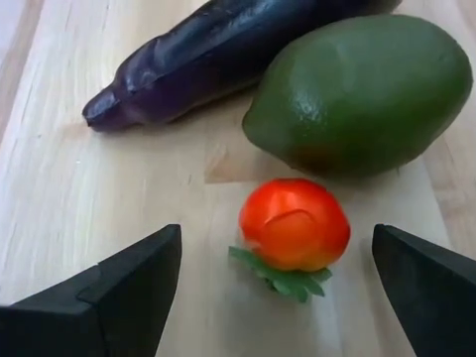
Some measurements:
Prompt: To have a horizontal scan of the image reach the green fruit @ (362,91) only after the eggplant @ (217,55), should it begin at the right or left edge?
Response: left

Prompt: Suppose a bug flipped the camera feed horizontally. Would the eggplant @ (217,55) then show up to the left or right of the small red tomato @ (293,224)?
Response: right

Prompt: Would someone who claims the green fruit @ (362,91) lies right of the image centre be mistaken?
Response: no

